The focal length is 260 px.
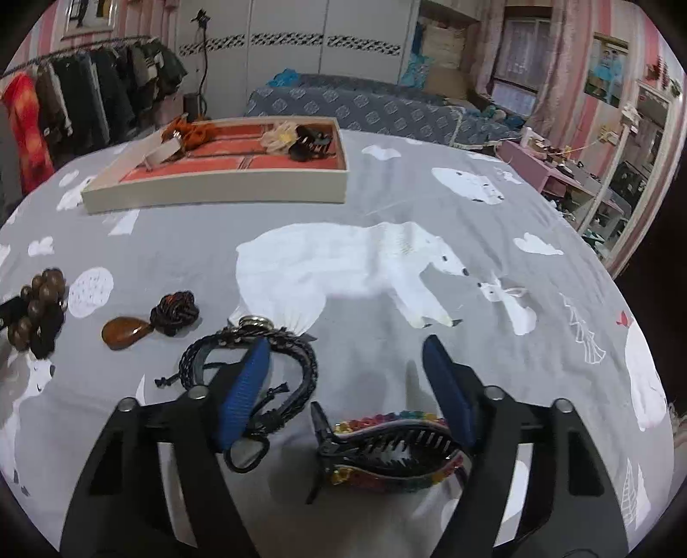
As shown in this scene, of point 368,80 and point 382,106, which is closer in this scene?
point 382,106

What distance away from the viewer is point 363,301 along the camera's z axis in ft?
0.55

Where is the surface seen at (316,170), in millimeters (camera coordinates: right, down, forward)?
(-24, -93, 227)

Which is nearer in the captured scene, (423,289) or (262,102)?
(423,289)

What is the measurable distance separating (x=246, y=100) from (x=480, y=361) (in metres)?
3.69

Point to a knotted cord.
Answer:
(174,313)

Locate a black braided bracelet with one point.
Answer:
(300, 365)

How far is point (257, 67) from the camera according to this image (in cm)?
243.0

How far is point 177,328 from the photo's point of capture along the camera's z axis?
0.13 m

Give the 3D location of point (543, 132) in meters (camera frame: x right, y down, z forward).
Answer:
(1.736, -1.218, 1.562)

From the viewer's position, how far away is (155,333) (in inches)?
5.19

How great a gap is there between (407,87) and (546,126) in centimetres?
180.0

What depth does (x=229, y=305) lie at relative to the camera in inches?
6.13

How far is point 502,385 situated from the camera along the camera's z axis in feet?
0.42

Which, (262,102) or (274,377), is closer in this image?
(274,377)

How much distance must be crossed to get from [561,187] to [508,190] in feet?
5.41

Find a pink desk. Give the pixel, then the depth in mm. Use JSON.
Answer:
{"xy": [526, 164], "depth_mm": 1274}

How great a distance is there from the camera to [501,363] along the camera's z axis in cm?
14.0

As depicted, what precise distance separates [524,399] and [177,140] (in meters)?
0.48

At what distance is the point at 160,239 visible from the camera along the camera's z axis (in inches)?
7.61

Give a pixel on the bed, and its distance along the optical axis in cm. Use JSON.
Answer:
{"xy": [365, 266], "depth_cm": 19.1}
